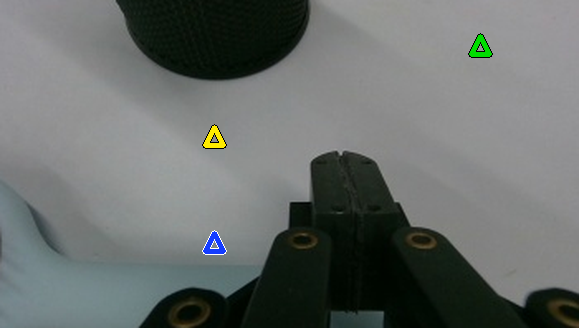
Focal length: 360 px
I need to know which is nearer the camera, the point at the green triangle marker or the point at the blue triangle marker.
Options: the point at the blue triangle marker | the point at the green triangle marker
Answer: the point at the blue triangle marker
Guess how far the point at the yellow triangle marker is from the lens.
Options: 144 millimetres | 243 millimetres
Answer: 144 millimetres
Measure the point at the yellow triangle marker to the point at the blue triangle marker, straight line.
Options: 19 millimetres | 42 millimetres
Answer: 42 millimetres
